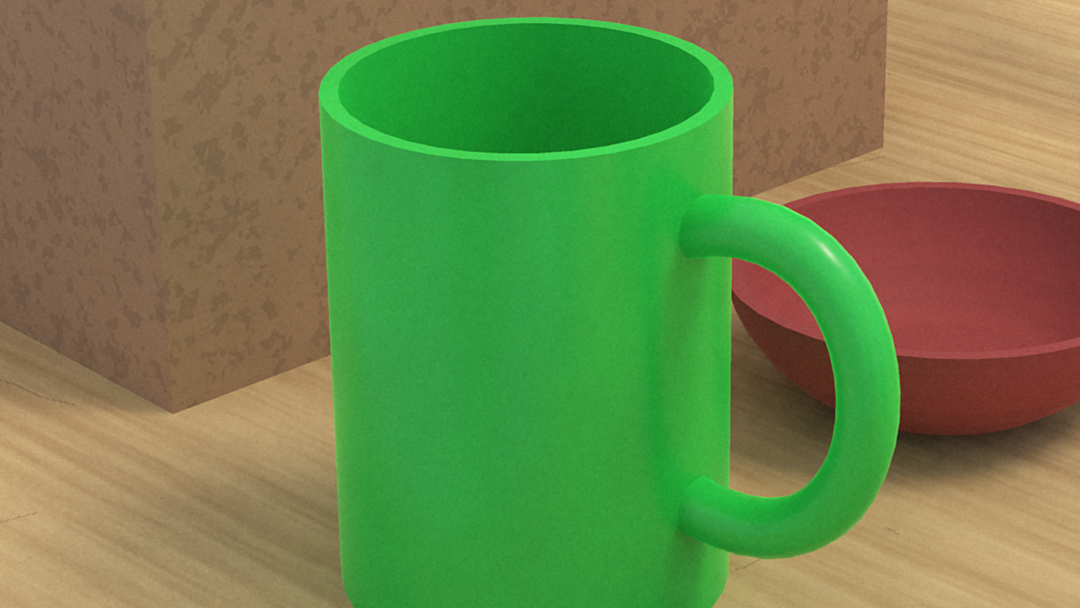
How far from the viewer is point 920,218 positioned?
0.637m

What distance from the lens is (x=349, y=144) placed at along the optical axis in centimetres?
49.9

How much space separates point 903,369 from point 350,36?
12.7cm

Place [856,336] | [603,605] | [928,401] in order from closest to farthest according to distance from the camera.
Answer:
[856,336] < [603,605] < [928,401]

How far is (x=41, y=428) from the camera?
0.603 meters

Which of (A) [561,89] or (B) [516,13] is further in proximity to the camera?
(B) [516,13]

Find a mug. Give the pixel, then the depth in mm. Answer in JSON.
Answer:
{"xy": [563, 323], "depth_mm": 496}

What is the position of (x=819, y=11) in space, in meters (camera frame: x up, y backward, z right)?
(0.064, -0.700, 0.061)

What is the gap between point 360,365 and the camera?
0.514 meters

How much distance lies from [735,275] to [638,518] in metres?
0.094

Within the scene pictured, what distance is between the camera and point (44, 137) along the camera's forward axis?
24.18 inches

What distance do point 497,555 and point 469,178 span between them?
0.213ft

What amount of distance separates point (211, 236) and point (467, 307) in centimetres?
11.8

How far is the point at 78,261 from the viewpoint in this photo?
2.028 feet

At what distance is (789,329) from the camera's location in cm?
57.5

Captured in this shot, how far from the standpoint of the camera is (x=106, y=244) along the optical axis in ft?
1.996

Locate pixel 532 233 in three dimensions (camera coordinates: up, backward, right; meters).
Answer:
(0.011, -0.489, -0.001)

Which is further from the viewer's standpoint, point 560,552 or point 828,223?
point 828,223
